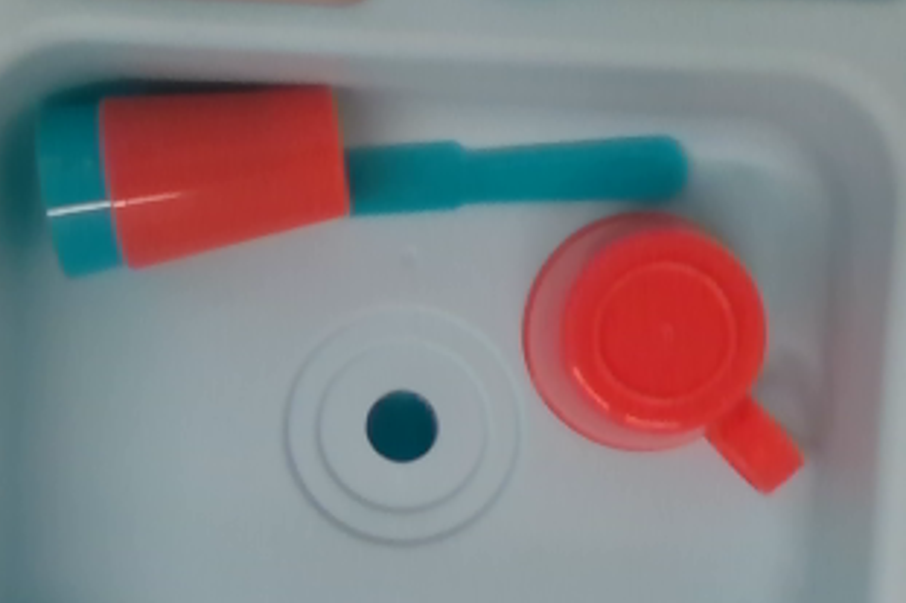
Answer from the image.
Checking: how far is the red cup at pixel 645,316 from my camera right now? In cm, please. Number only.
=> 39.6
I need the width of the drain at pixel 406,400. In cm, please. Number only.
=> 5.7
